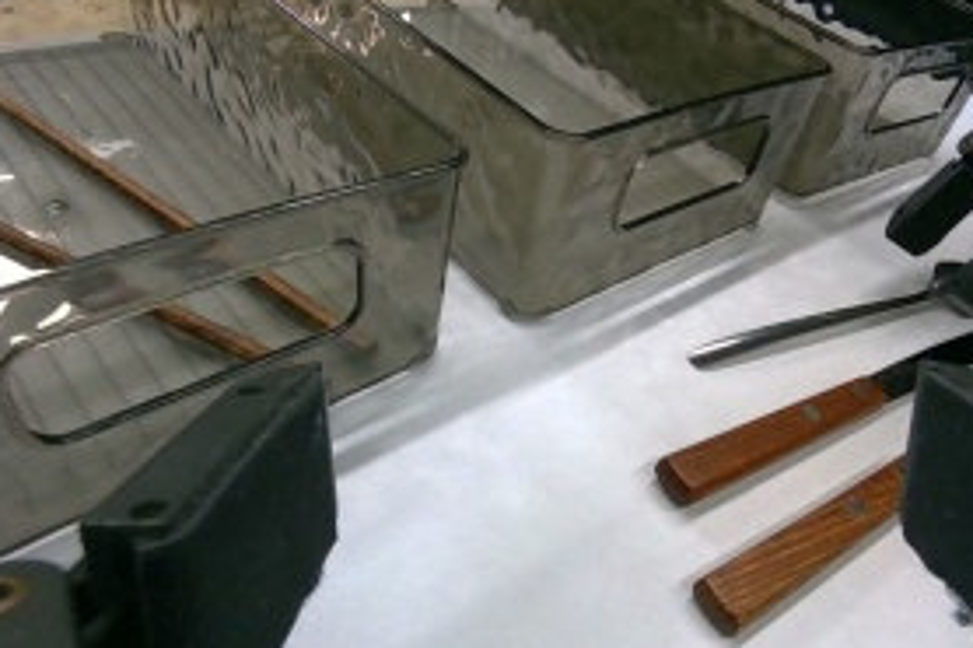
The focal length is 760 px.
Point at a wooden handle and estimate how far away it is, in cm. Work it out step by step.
Position in the image: (736, 593)
Endpoints: (793, 521), (822, 569)
Size in the image = sqrt((822 - 793)**2 + (569 - 521)**2) = 56 px
True size ~ 1.5 cm
Depth = focal length * true size / size in the image = 760 * 1.5 / 56 = 20.4 cm
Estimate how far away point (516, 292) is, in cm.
26.5
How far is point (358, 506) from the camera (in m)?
0.21
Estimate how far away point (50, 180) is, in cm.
27.7
